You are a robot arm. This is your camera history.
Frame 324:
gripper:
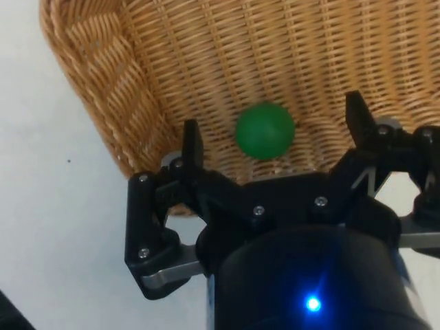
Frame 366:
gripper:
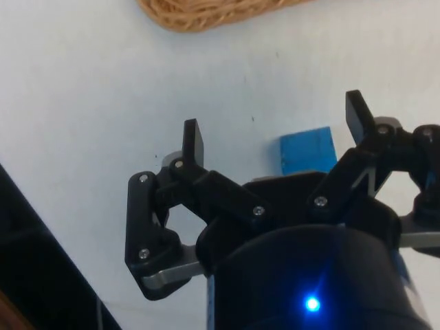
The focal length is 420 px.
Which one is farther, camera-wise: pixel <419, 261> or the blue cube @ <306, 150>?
pixel <419, 261>
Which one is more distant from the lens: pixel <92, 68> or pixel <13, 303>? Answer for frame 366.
pixel <13, 303>
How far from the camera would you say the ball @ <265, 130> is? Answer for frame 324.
30.3cm
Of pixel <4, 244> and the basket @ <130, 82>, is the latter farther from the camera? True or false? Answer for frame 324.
false
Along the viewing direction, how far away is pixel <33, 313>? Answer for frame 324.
49.6cm
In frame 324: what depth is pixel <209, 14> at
29.1cm
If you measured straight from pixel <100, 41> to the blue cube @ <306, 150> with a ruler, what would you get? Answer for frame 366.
20.8cm
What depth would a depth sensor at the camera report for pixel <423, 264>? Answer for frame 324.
42.7cm
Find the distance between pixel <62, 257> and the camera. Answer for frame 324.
44.3cm
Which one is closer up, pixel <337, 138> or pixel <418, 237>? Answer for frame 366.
pixel <418, 237>
